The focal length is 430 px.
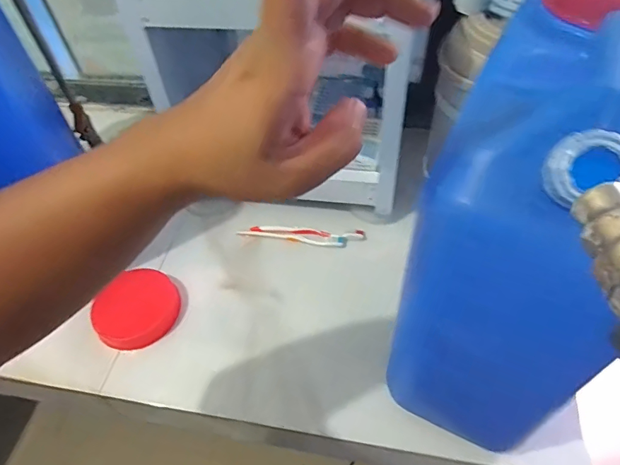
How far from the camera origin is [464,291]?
352 mm

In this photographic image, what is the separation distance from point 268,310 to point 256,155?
0.44 meters

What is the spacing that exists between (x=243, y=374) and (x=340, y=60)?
0.62 m

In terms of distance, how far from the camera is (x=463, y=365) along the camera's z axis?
1.375 feet

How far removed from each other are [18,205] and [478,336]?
360 mm

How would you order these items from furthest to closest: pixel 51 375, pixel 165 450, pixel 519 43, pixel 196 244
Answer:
1. pixel 165 450
2. pixel 196 244
3. pixel 51 375
4. pixel 519 43

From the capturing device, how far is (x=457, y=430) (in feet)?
1.57

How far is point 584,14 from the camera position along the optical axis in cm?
32.3

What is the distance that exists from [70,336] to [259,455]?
103.6cm

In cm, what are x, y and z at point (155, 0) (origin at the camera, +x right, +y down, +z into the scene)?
(-18.7, -28.0, 52.2)

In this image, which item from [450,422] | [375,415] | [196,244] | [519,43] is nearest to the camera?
[519,43]

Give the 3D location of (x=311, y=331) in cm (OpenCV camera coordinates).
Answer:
(0.2, 13.7, 59.7)

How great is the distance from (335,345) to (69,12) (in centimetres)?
82.0

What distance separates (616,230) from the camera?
0.17 meters

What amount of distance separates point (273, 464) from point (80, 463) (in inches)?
24.43

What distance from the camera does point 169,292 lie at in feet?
2.08

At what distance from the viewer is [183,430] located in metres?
1.48

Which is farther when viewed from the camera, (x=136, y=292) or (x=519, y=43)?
(x=136, y=292)

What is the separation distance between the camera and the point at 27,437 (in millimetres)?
1369

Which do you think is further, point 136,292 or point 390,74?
point 136,292

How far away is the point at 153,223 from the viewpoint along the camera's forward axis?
27.2cm

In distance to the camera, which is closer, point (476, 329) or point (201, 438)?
point (476, 329)

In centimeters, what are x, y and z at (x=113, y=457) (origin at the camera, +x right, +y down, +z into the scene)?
(-64.7, 74.1, 142.8)
